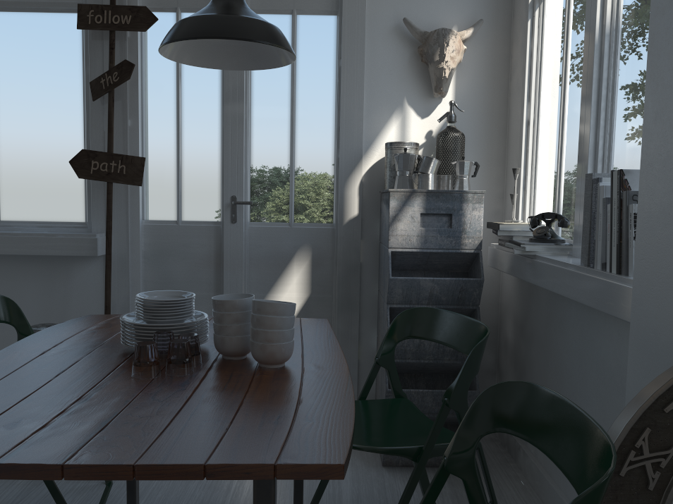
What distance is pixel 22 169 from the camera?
398 cm

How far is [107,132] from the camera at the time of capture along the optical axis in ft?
12.2

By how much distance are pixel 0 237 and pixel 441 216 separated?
2645 millimetres

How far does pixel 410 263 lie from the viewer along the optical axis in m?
3.48

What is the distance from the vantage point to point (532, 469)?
3.24m

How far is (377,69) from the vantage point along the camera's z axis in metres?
3.89

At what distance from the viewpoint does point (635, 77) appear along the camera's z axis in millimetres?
2419

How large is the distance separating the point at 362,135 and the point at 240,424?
2.72 metres

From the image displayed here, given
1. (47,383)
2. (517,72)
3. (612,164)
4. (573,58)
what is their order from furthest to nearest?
(517,72), (573,58), (612,164), (47,383)

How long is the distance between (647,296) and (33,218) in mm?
3608

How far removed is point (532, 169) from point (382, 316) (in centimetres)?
119

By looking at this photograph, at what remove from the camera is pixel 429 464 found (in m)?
3.41

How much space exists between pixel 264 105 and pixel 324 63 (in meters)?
0.46

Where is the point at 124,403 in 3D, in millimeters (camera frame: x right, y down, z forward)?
(-544, 389, 1594)

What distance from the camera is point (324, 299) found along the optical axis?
4043 millimetres

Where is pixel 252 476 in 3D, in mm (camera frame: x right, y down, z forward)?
(-166, 442, 1224)

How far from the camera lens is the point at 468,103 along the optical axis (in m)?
3.91

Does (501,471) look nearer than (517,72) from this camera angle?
Yes

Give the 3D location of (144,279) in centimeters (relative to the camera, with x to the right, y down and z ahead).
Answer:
(-124, 18, 402)

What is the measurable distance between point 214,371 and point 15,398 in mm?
548

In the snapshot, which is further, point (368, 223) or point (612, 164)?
point (368, 223)

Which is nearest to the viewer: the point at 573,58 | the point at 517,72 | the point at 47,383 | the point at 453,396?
the point at 47,383

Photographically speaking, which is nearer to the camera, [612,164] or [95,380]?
[95,380]
